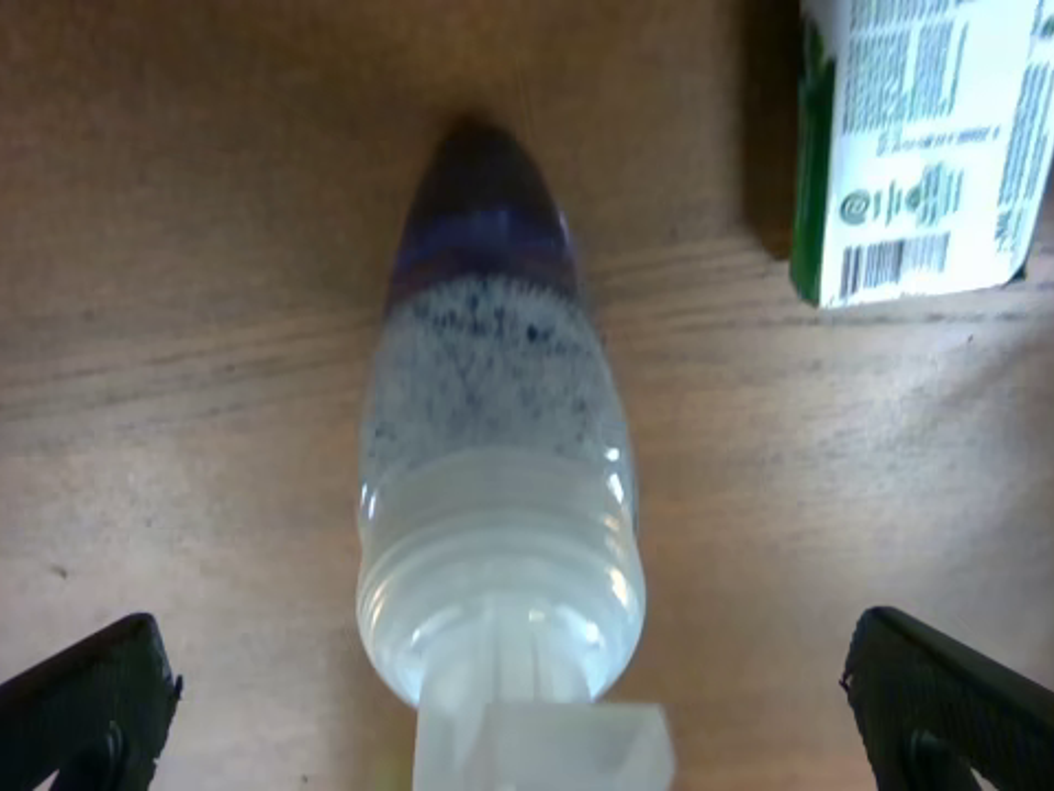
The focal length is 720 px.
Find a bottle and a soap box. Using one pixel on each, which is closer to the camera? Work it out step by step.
Bottle: pixel (499, 607), depth ≈ 8.8 cm
Soap box: pixel (938, 75), depth ≈ 15.5 cm
Comparison: 8.8 < 15.5
Answer: bottle
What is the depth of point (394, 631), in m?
0.093
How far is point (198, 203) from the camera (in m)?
0.193
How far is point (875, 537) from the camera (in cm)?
26.6
